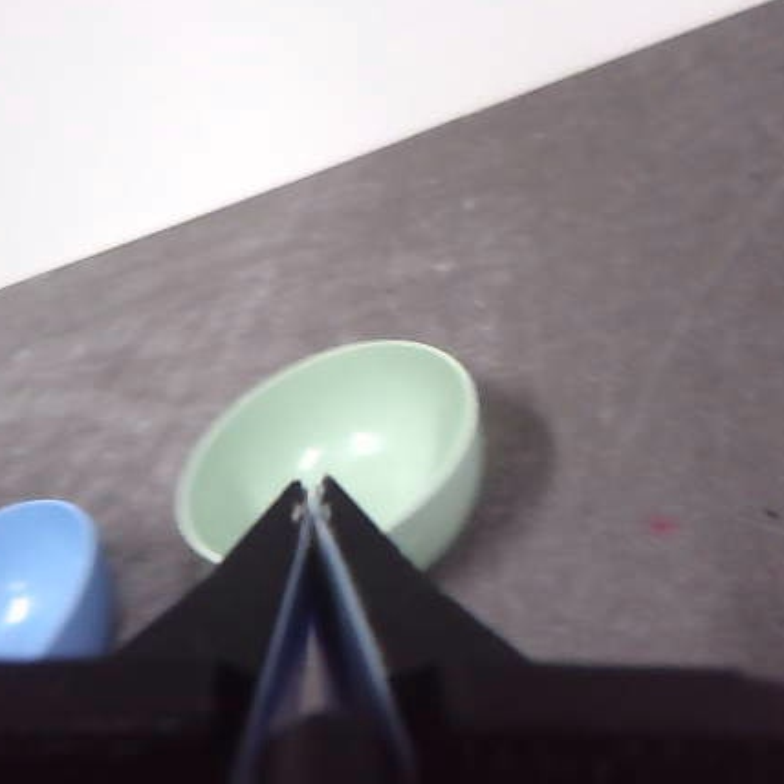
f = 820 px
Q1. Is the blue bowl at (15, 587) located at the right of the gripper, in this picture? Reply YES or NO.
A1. NO

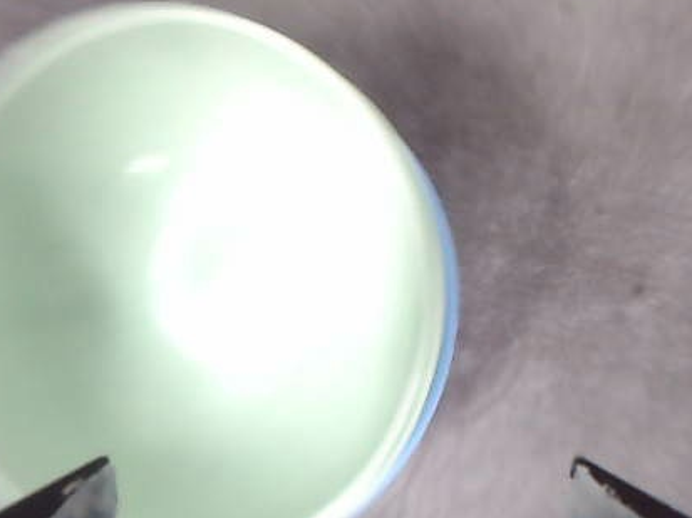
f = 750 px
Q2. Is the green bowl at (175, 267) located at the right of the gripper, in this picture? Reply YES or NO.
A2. NO

